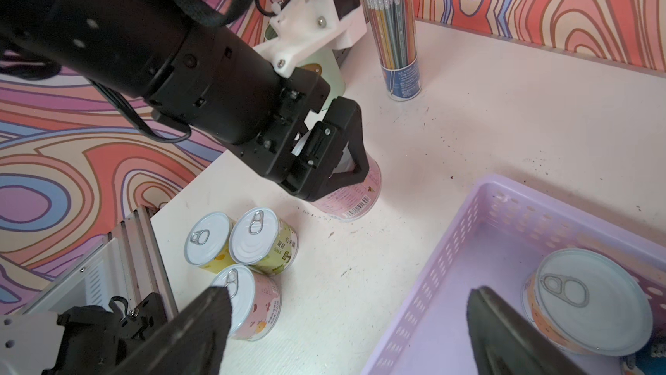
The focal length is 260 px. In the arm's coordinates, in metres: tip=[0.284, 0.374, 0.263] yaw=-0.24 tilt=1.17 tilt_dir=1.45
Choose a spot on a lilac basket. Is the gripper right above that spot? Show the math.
Lilac basket: at (511, 224)
Where the gripper would land: (415, 356)
Gap right in the picture ≈ 0.131 m
Gap up in the picture ≈ 0.116 m
Picture right, in the arm's axes = (cos(yaw), sin(yaw)) = (cos(-0.24), sin(-0.24)) = (0.971, -0.238)
Picture up, in the arm's axes = (-sin(yaw), cos(yaw)) = (0.238, 0.971)
Move = gap right × picture right + gap up × picture up = 0.131 × (0.971, -0.238) + 0.116 × (0.238, 0.971) = (0.155, 0.081) m
Goal = tip + move = (0.284, 0.374) + (0.155, 0.081) = (0.439, 0.455) m
Distance to move = √(0.155² + 0.081²) = 0.175 m
Lined up (within 0.02 m)? 0.175 ≥ 0.02, so no
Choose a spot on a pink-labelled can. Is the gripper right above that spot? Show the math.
Pink-labelled can: at (253, 289)
Where the gripper would land: (415, 356)
Gap right in the picture ≈ -0.177 m
Gap up in the picture ≈ 0.059 m
Picture right, in the arm's axes = (cos(yaw), sin(yaw)) = (cos(-0.24), sin(-0.24)) = (0.971, -0.238)
Picture up, in the arm's axes = (-sin(yaw), cos(yaw)) = (0.238, 0.971)
Move = gap right × picture right + gap up × picture up = -0.177 × (0.971, -0.238) + 0.059 × (0.238, 0.971) = (-0.158, 0.099) m
Goal = tip + move = (0.284, 0.374) + (-0.158, 0.099) = (0.126, 0.473) m
Distance to move = √((-0.158)² + 0.099²) = 0.186 m
Lined up (within 0.02 m)? 0.186 ≥ 0.02, so no
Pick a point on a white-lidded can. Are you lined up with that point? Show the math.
White-lidded can: at (207, 242)
Where the gripper would land: (415, 356)
Gap right in the picture ≈ -0.272 m
Gap up in the picture ≈ 0.122 m
Picture right, in the arm's axes = (cos(yaw), sin(yaw)) = (cos(-0.24), sin(-0.24)) = (0.971, -0.238)
Picture up, in the arm's axes = (-sin(yaw), cos(yaw)) = (0.238, 0.971)
Move = gap right × picture right + gap up × picture up = -0.272 × (0.971, -0.238) + 0.122 × (0.238, 0.971) = (-0.235, 0.183) m
Goal = tip + move = (0.284, 0.374) + (-0.235, 0.183) = (0.049, 0.557) m
Distance to move = √((-0.235)² + 0.183²) = 0.298 m
Lined up (within 0.02 m)? 0.298 ≥ 0.02, so no
